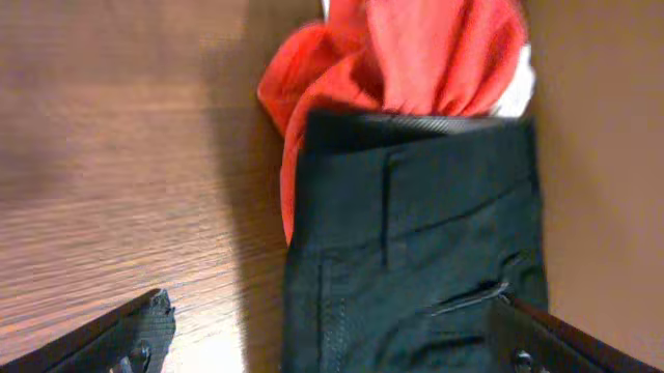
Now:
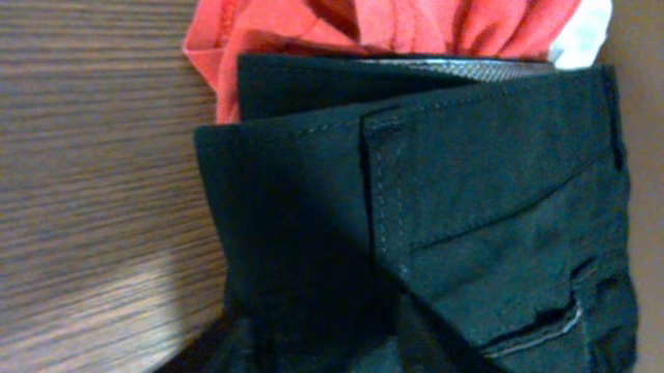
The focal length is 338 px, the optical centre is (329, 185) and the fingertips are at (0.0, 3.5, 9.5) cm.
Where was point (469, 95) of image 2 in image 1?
[443, 142]
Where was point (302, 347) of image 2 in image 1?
[343, 279]
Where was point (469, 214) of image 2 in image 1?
[439, 214]
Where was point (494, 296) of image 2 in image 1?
[454, 268]
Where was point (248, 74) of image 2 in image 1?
[315, 121]
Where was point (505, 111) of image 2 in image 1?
[464, 152]
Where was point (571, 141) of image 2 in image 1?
[503, 170]
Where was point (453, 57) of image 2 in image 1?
[433, 117]
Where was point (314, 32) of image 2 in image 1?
[356, 99]
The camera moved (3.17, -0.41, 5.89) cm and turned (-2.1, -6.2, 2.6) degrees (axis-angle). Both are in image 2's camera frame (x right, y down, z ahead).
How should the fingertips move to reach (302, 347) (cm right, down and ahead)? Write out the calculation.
Match in image 1: (343, 279)
Lens distortion: small
With the camera's turn undone = (343, 279) rotated by (2.1, 6.2, -2.6) degrees = (384, 265)
Parallax in x = 384 - 302 = 82 px
Pixels from centre = 384 - 329 = 55 px
Depth = (focal length × move right - pixels from centre × move ahead) / parallax = (338 × 3.17 - 55 × 5.89) / 82 = (1071.46 - 323.95) / 82 = 747.51 / 82 = 9.1 cm
Right of the camera = (x - centre x) × depth / focal length = (302 - 329) × 9.1 / 338 = -0.7 cm
Down from the camera = (y - centre y) × depth / focal length = (347 - 185) × 9.1 / 338 = 4.4 cm
Offset = (right, down, depth) - fingertips = (-0.7, 4.4, 9.1) - (0.0, 3.5, 9.5) = (-0.7, 0.9, -0.4) cm
Between the fingers? yes
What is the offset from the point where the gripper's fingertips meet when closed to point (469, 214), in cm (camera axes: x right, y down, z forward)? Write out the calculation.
Match in image 1: (439, 214)
Lens distortion: small
With the camera's turn undone = (439, 214) rotated by (2.1, 6.2, -2.6) degrees = (482, 196)
Parallax in y = 196 - 214 = -18 px
Pixels from centre = 196 - 185 = 11 px
Depth = (focal length × move down - pixels from centre × move ahead) / parallax = (338 × (-0.41) - 11 × 5.89) / (-18) = (-138.58 - 64.79) / (-18) = -203.37 / (-18) = 11.3 cm
Right of the camera = (x - centre x) × depth / focal length = (469 - 329) × 11.3 / 338 = 4.7 cm
Down from the camera = (y - centre y) × depth / focal length = (214 - 185) × 11.3 / 338 = 1.0 cm
Offset = (right, down, depth) - fingertips = (4.7, 1.0, 11.3) - (0.0, 3.5, 9.5) = (4.7, -2.5, 1.8) cm
Between the fingers? no
